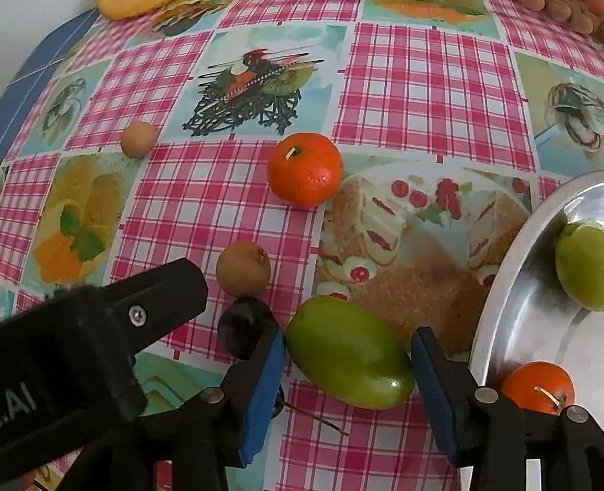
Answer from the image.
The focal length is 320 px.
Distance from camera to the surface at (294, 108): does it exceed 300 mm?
No
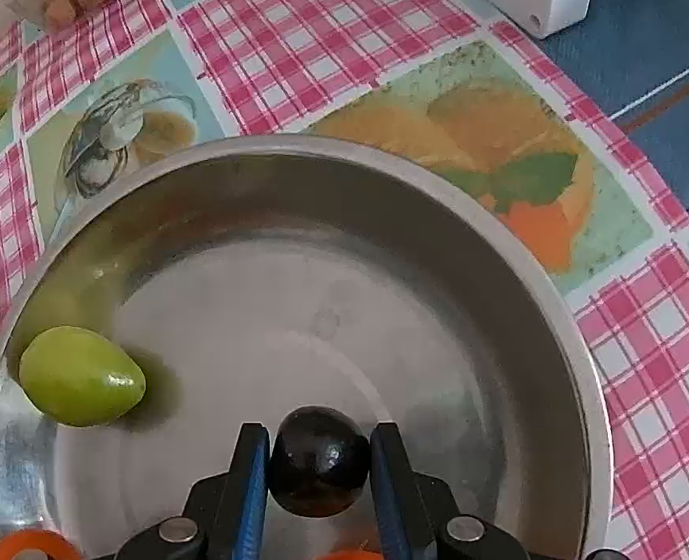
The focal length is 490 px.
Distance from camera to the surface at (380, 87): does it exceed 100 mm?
Yes
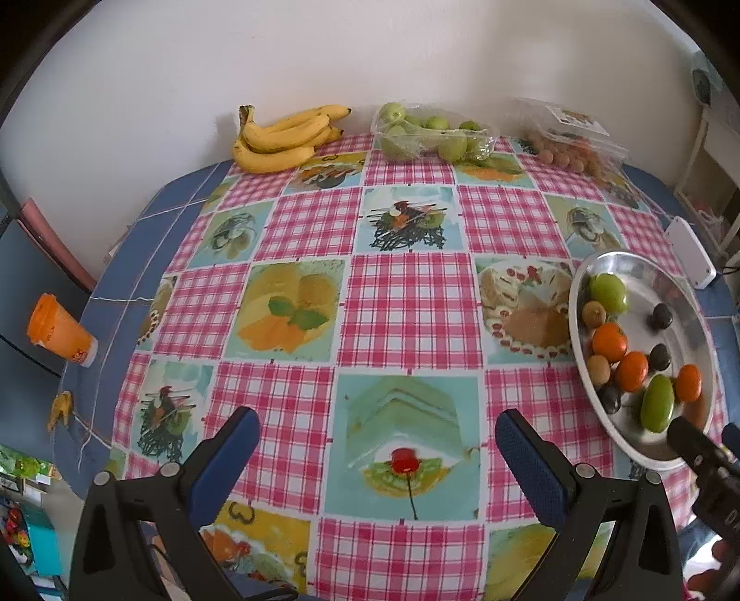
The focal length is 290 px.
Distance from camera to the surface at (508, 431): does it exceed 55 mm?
Yes
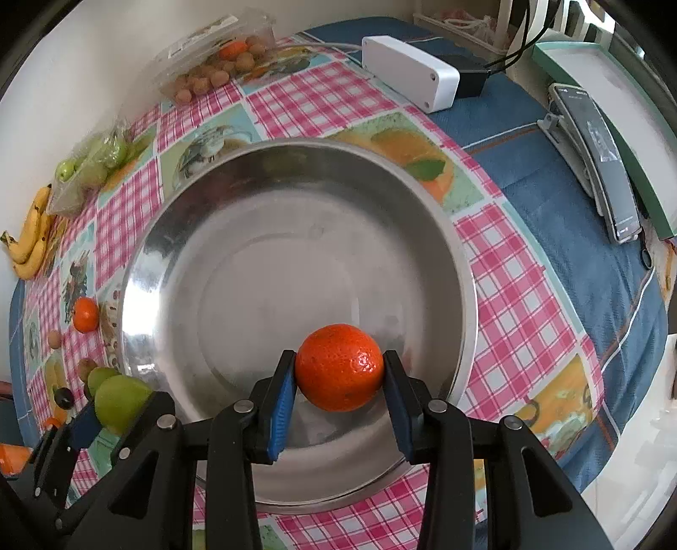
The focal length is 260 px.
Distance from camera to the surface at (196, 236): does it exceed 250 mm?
No
